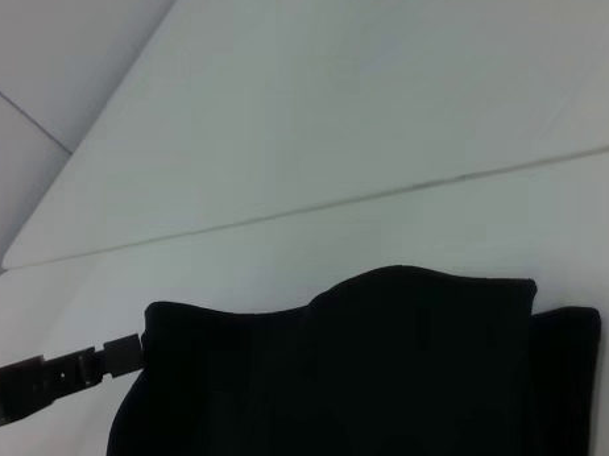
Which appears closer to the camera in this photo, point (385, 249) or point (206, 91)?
point (385, 249)

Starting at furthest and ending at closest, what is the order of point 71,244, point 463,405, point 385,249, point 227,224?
1. point 71,244
2. point 227,224
3. point 385,249
4. point 463,405

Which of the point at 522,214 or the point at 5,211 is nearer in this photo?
the point at 522,214

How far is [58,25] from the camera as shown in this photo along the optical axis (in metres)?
0.958

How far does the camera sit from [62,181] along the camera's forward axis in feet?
2.947

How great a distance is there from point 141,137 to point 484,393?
0.568 metres

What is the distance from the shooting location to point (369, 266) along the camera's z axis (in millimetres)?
453

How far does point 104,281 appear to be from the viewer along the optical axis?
664 mm

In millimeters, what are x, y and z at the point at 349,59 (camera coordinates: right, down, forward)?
(36, -134, 635)

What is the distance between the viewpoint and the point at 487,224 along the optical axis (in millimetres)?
415

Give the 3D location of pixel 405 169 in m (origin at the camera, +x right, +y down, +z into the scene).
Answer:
(0.062, -0.036, 0.492)

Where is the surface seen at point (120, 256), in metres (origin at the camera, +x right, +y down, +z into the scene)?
(-0.156, 0.024, 0.673)

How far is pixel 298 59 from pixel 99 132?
0.328 metres

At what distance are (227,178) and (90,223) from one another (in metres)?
0.195

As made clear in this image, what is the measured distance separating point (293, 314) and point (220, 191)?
19.9cm

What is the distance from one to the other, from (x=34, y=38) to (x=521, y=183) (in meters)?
0.702

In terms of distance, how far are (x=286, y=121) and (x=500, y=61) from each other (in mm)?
192

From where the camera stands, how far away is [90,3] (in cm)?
98.7

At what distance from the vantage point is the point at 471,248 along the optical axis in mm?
412

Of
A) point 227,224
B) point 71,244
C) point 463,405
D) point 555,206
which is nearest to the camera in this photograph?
point 463,405

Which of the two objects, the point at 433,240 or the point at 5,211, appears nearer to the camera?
the point at 433,240

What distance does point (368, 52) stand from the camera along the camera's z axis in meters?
0.624

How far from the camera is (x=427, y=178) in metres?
0.472
